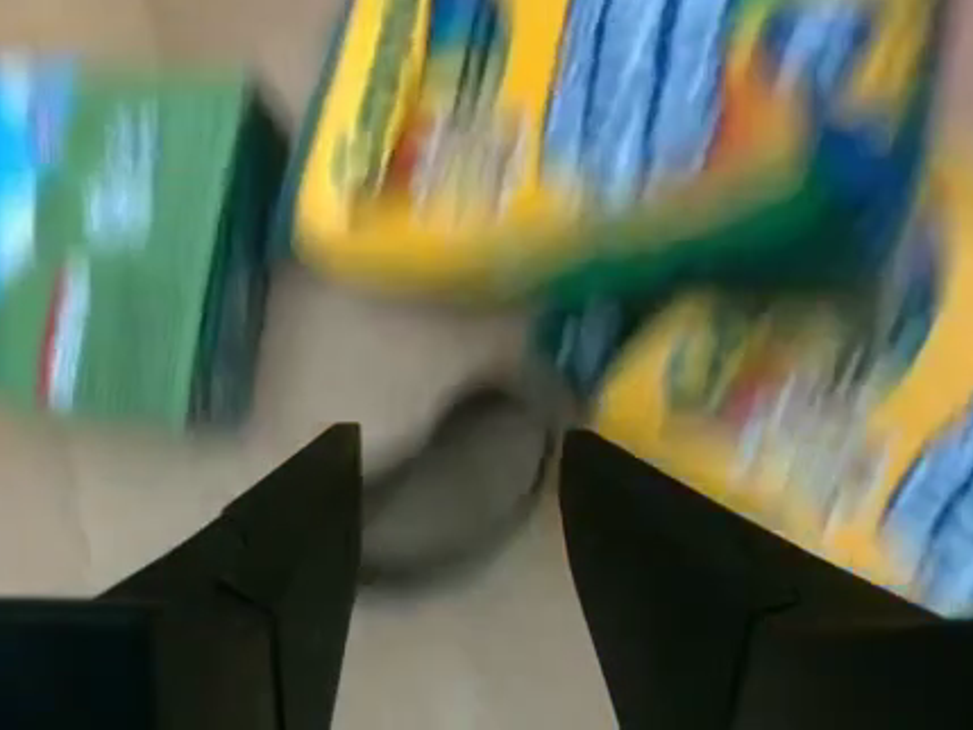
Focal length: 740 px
the box at (x=1, y=207) side relative to gripper (left/right) ... Left.
end effector approach distance the box at (x=1, y=207) ... 5.4 cm.
